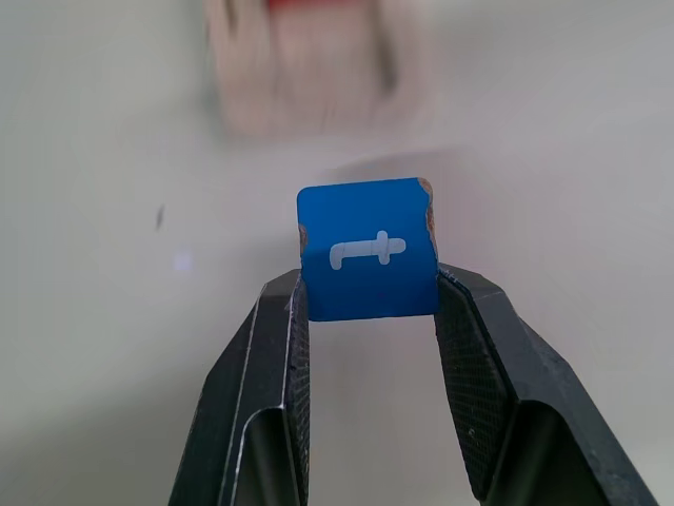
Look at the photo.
> The point at column 481, row 429 from the point at column 300, row 150, distance? Report lengths in inches. Just the number.
3.2
> Depth reading at the point at column 300, row 150? Report lengths in inches. Just the number.
4.5
> Order the point at column 368, row 189 and the point at column 423, row 146 by distance to the camera: which is closest?
point at column 368, row 189
> Could you check which is nearer to the camera, the point at column 243, row 56 or the point at column 481, row 429?
point at column 481, row 429
